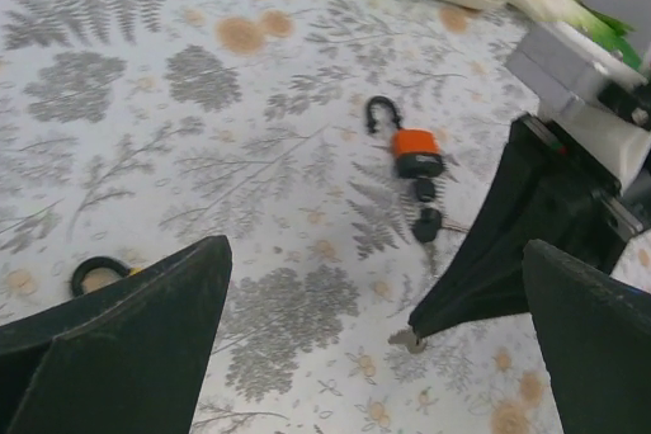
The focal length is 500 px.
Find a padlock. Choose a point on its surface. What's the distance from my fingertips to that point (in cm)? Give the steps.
Where the fingertips would meet: pixel (375, 248), depth ≈ 14.9 cm
Padlock: pixel (416, 151), depth ≈ 45.6 cm
Ahead = object depth - fingertip depth = 45.6 - 14.9 = 30.7 cm
Right of the fingertips ≈ 3.5 cm
Down from the fingertips ≈ -5.2 cm
Distance = sqrt(ahead^2 + right^2 + down^2) = sqrt(30.7^2 + 3.5^2 + (-5.2)^2) = 31.3 cm
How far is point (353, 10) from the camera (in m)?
0.52
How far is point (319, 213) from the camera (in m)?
0.41
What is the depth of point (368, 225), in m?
0.43
